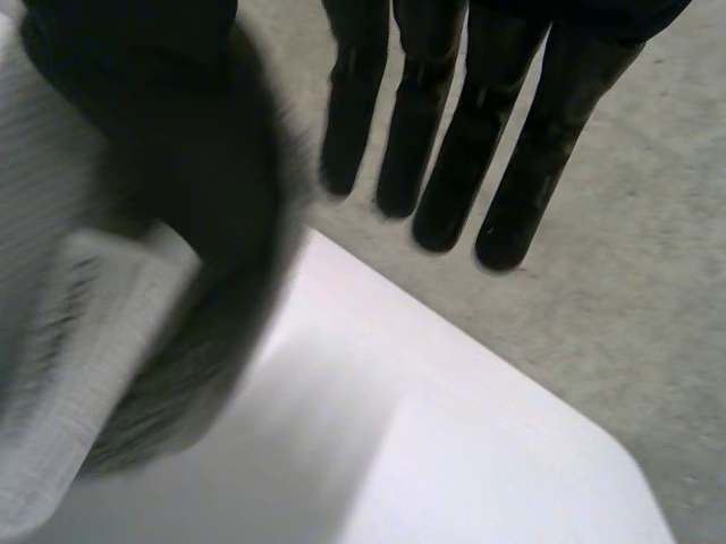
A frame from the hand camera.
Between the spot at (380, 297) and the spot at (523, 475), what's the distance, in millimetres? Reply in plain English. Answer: distance from the spot at (380, 297) to the spot at (523, 475) is roughly 239 millimetres
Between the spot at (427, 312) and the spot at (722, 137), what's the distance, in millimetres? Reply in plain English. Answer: distance from the spot at (427, 312) to the spot at (722, 137) is roughly 364 millimetres
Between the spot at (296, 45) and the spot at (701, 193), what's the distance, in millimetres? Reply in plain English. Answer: distance from the spot at (296, 45) to the spot at (701, 193) is roughly 497 millimetres
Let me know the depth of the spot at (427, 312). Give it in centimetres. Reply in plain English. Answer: The spot at (427, 312) appears at a camera distance of 57.1 centimetres.
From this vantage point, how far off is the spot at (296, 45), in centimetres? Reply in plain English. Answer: From the lens, the spot at (296, 45) is about 56.3 centimetres away.
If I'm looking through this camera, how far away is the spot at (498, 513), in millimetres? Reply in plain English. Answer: From the lens, the spot at (498, 513) is about 303 millimetres away.
